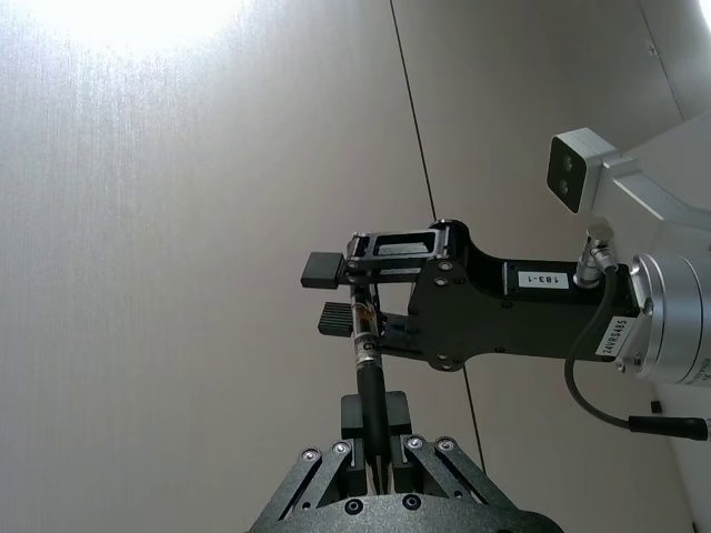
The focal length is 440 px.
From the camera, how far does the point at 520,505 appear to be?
1.670ft

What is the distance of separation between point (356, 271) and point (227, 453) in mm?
258

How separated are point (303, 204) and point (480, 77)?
46.3cm

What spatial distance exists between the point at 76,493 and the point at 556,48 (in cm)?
105.7

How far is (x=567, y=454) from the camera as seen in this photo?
57.7cm

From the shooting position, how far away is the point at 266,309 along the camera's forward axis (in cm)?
42.3

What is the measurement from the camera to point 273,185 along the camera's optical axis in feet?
1.548

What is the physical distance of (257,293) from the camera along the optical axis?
1.390 ft

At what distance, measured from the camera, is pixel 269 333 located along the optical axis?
1.369 ft

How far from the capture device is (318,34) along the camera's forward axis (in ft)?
1.906

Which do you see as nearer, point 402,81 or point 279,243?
point 279,243

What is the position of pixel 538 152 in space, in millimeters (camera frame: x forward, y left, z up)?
(778, -323, 191)

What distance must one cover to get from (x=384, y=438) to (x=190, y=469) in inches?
10.27

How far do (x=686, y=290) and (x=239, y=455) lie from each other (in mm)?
340

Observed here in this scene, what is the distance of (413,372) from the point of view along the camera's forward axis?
0.491 m

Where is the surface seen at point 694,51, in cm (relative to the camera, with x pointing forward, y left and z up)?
(80.4, -62.5, 38.6)

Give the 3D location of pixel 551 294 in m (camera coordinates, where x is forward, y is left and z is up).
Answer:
(0.196, -0.087, -0.016)

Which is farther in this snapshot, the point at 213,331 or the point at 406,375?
the point at 406,375

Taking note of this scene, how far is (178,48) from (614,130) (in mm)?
830

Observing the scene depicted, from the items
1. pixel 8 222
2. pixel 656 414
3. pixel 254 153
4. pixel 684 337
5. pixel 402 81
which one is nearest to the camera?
pixel 684 337

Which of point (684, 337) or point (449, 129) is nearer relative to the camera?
point (684, 337)

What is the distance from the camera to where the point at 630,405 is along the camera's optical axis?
0.686 m

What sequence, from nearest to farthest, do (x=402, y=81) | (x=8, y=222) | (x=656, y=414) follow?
1. (x=8, y=222)
2. (x=402, y=81)
3. (x=656, y=414)
